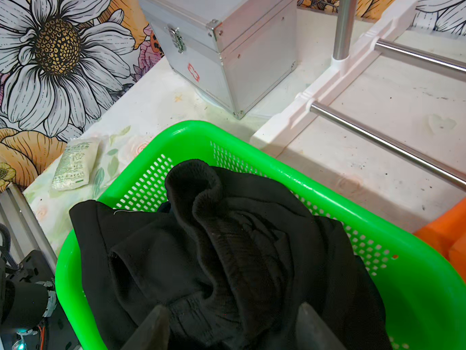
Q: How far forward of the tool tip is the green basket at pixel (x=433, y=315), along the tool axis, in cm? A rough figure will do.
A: 6
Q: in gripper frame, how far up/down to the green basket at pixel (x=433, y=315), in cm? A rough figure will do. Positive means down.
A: 8
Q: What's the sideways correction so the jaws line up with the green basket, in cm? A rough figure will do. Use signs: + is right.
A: 16
